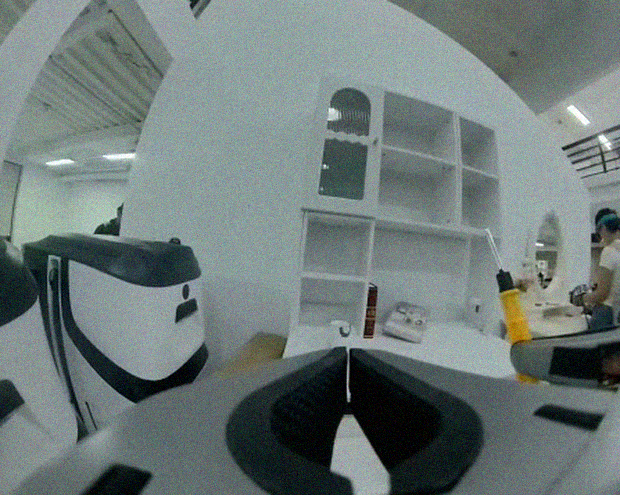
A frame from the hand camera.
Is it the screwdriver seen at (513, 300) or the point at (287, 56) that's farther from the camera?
The point at (287, 56).
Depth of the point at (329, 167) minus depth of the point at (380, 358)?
0.724 m.
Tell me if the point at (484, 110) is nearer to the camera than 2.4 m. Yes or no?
Yes.
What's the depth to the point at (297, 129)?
1.096 m.
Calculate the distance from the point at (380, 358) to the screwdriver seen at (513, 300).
0.143 m.
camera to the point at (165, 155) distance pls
1.133 m.
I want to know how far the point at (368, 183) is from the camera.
0.806 m.
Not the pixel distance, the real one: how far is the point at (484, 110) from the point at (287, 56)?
1.467 m.
